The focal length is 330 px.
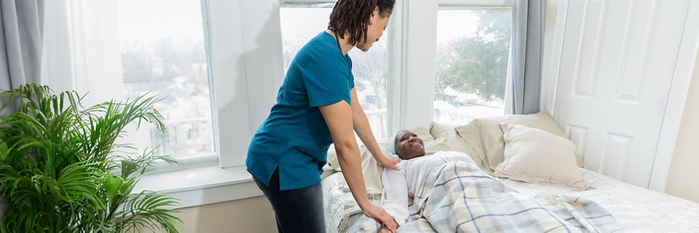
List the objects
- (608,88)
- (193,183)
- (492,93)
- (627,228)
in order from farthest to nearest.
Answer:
1. (492,93)
2. (608,88)
3. (193,183)
4. (627,228)

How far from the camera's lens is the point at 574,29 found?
229cm

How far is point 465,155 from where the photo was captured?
1.80 meters

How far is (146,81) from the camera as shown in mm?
1829

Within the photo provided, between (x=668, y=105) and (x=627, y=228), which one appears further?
(x=668, y=105)

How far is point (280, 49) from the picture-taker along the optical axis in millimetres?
1971

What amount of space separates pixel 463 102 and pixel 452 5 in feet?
2.45

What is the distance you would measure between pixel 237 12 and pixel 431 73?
51.7 inches

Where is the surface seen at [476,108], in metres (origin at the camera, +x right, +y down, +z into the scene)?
(1.02, -0.06, 2.62)

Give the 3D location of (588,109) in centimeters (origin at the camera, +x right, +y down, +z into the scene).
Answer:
(165, -5, 225)

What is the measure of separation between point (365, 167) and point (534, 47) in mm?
1579

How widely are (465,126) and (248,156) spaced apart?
1.53 meters

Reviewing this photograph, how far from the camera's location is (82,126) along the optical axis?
1274 mm

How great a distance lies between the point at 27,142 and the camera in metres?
1.21

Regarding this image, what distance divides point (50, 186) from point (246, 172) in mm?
922

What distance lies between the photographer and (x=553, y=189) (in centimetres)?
183

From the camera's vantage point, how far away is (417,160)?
1.74 metres

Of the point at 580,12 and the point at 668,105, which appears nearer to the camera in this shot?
the point at 668,105

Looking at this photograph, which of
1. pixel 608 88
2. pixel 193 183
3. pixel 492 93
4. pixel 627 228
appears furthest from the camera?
pixel 492 93

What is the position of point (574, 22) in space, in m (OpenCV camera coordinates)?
(1.58, -0.66, 2.29)

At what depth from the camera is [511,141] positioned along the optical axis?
6.90 feet

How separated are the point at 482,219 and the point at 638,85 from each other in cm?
154
